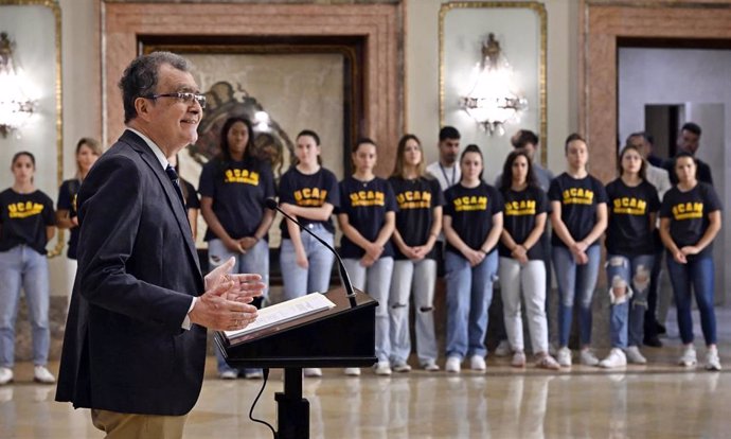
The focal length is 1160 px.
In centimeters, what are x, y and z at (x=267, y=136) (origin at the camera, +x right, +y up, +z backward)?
(-83, 71, -988)

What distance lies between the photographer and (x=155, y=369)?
110 inches

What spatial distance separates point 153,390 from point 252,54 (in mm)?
7290

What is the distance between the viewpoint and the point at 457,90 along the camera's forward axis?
9.67m

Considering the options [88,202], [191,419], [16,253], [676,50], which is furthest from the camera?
[676,50]

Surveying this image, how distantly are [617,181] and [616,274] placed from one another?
723mm

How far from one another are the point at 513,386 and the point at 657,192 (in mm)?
2221

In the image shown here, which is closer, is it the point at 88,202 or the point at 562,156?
the point at 88,202

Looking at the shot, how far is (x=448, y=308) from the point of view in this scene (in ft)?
29.2

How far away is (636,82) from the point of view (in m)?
14.1

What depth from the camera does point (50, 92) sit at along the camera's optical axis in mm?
9406

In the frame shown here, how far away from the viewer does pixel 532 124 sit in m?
9.73

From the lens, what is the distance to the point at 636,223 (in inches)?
351

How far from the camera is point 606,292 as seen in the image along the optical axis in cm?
976

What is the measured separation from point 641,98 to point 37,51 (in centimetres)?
759

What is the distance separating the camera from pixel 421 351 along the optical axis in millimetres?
8734

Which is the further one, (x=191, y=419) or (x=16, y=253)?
(x=16, y=253)

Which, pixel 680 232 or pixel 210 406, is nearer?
pixel 210 406

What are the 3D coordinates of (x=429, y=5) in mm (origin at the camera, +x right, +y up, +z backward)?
(535, 1780, -9672)

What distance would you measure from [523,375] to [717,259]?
6.19 meters

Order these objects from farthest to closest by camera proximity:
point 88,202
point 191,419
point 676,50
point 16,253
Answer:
1. point 676,50
2. point 16,253
3. point 191,419
4. point 88,202

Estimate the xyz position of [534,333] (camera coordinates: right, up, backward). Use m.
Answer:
(1.29, -0.87, -8.83)

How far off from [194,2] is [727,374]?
200 inches
